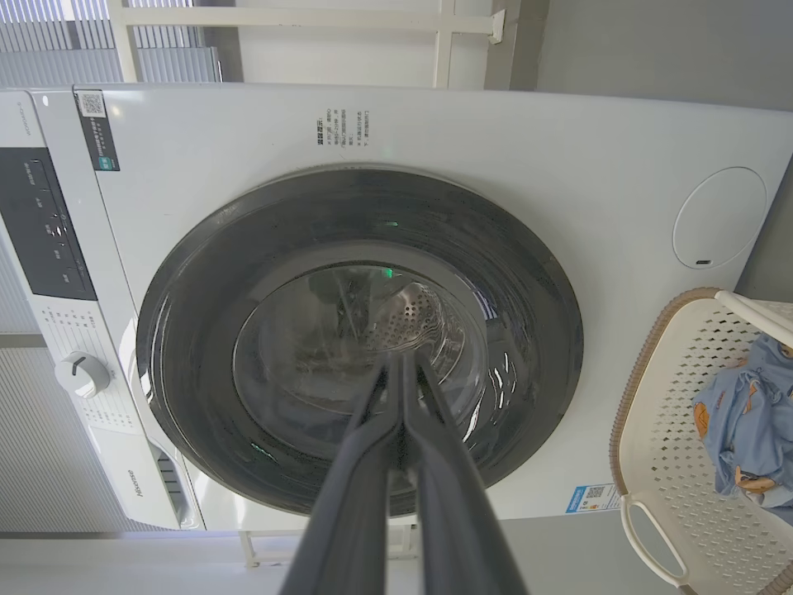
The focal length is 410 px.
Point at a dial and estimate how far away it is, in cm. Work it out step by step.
Position in the image: (83, 377)
Edges: (68, 356), (95, 394)
Apparent size = sqrt((95 - 68)^2 + (394 - 356)^2) = 47 px
Actual size: about 5.1 cm
Depth = focal length * actual size / apparent size = 410 * 5.1 / 47 = 44.5 cm
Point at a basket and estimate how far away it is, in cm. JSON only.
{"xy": [743, 554], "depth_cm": 39.7}
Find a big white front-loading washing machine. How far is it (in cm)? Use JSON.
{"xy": [263, 232], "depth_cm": 34.4}
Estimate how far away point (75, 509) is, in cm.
178.3
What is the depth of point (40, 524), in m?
1.80
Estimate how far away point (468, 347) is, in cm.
48.1
